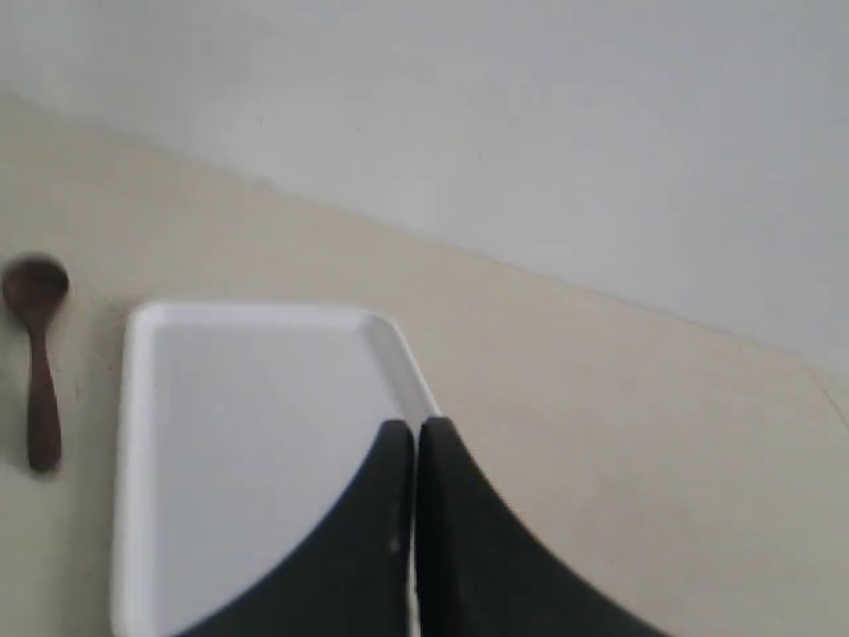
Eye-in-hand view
The separation between the fingertips and the tray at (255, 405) measures 324 mm.
Measured sideways from the fingers, the position of the spoon is 257 mm to the left.
Looking down the gripper's axis, the fingertips are behind the spoon by 322 mm.
